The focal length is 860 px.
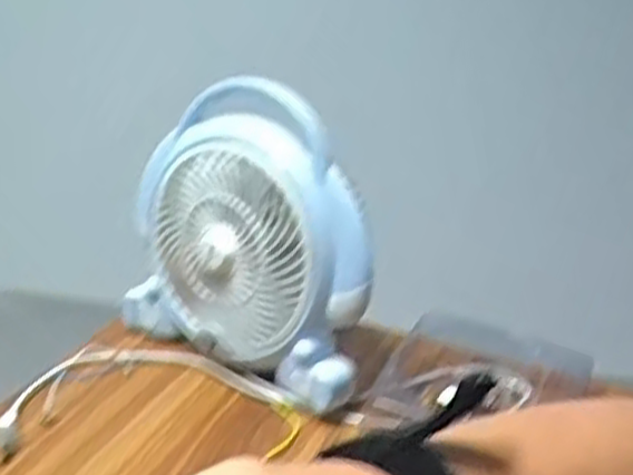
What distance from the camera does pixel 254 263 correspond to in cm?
76.7

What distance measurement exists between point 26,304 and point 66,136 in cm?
51.3

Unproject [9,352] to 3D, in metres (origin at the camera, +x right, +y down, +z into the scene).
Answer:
(-0.658, 0.248, 1.881)

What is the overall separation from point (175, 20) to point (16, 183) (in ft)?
2.13

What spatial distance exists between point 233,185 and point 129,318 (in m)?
0.22

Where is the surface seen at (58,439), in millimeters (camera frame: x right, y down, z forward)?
(-217, 170, 736)

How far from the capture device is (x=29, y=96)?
1.57m

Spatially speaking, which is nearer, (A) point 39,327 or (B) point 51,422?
(B) point 51,422

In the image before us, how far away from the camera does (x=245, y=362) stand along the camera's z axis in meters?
0.81

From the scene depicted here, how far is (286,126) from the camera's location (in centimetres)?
75.2

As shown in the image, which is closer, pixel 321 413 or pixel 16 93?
pixel 321 413

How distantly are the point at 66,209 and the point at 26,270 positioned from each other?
249 mm

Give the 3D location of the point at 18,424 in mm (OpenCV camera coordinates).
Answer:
(-242, 152, 712)

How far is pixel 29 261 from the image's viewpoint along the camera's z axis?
72.79 inches

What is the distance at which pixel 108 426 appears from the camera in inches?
30.53

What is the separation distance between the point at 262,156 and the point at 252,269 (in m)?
0.10

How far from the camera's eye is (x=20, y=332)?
1898mm

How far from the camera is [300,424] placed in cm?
75.2

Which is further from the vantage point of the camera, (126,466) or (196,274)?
(196,274)

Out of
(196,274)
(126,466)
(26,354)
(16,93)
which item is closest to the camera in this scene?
(126,466)

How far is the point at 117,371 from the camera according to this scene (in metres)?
0.83

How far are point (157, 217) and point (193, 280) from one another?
0.09 m

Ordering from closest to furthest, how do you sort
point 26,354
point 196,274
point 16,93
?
point 196,274 < point 16,93 < point 26,354
